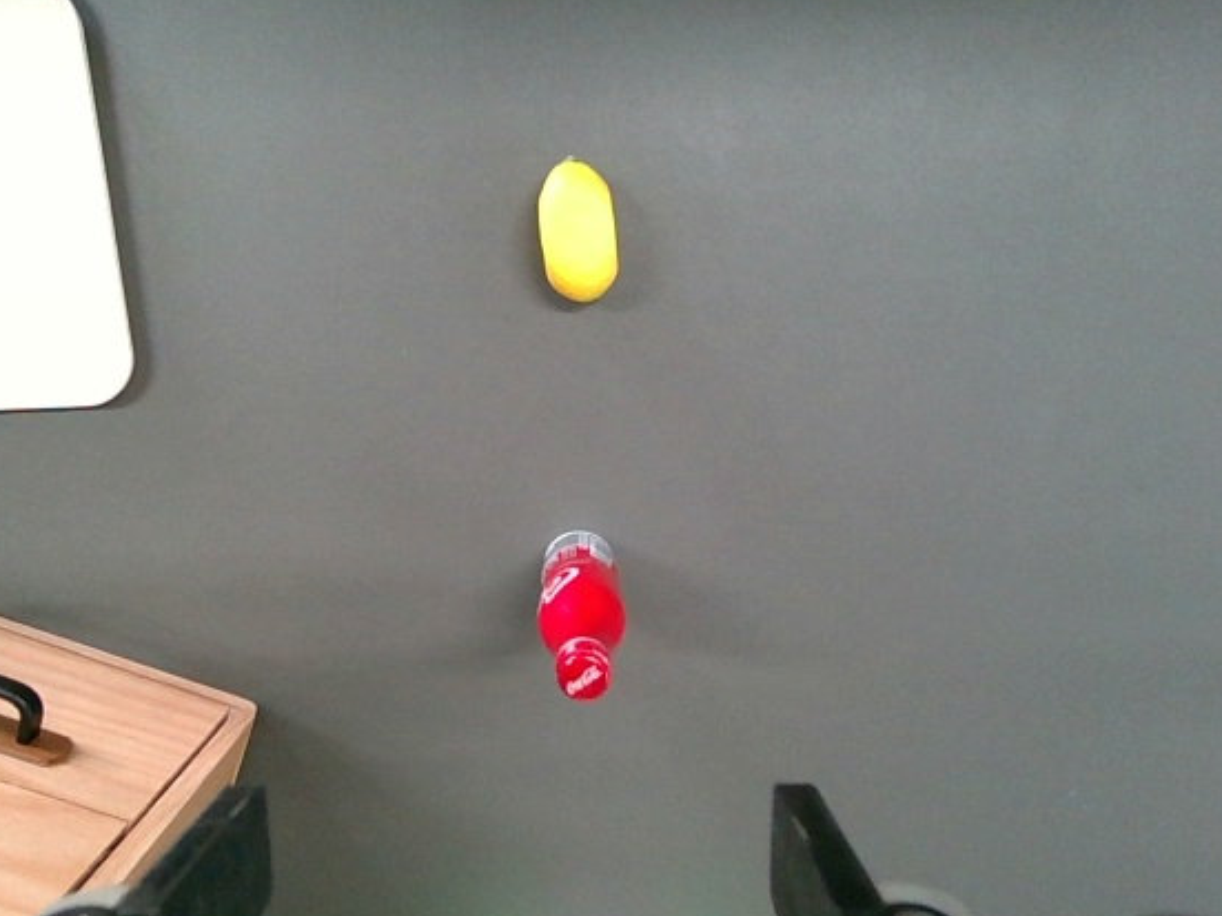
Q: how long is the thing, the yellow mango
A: About 3.4 inches
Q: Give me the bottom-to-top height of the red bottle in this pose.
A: About 6.7 inches
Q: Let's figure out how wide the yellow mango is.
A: About 1.8 inches
